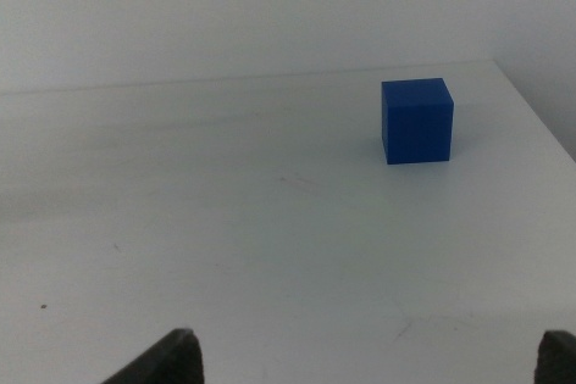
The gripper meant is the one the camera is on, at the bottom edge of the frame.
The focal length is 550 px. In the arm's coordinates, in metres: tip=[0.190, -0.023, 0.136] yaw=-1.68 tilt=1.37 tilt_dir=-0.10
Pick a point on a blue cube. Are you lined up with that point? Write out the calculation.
Blue cube: pixel (417, 120)
Where the gripper would land if lowered straight down: below the picture
Error right in the picture ≈ 0.049 m
Error up in the picture ≈ 0.320 m
Picture right, in the arm's axes = (cos(yaw), sin(yaw)) = (cos(-1.68), sin(-1.68)) = (-0.109, -0.994)
Picture up, in the arm's axes = (-sin(yaw), cos(yaw)) = (0.994, -0.109)
Move = error right × picture right + error up × picture up = 0.049 × (-0.109, -0.994) + 0.320 × (0.994, -0.109) = (0.313, -0.084) m
Goal = tip + move = (0.190, -0.023) + (0.313, -0.084) = (0.503, -0.107) m
Distance to move = √(0.313² + (-0.084)²) = 0.324 m
Lined up (within 0.02 m)? 0.324 ≥ 0.02, so no
